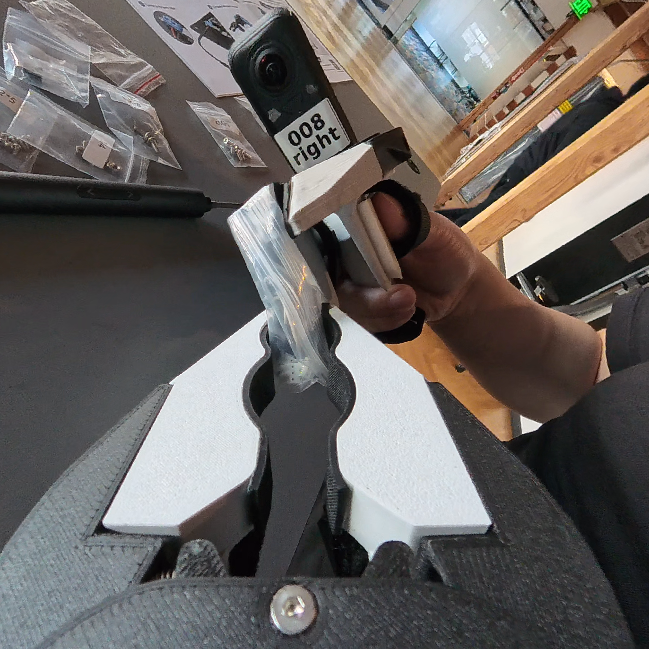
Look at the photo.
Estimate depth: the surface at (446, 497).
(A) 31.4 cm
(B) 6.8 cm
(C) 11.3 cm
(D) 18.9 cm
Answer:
(B) 6.8 cm
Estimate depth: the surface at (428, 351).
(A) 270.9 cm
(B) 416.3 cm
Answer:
(A) 270.9 cm
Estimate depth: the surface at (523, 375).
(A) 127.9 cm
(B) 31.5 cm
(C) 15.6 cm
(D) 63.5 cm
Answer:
(B) 31.5 cm
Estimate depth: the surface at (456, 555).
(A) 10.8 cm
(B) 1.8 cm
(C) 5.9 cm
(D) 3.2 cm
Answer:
(C) 5.9 cm
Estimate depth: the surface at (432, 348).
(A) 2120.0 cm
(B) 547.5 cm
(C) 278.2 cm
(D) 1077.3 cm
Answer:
(C) 278.2 cm
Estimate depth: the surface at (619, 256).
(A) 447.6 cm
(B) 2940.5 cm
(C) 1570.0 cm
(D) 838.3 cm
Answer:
(A) 447.6 cm
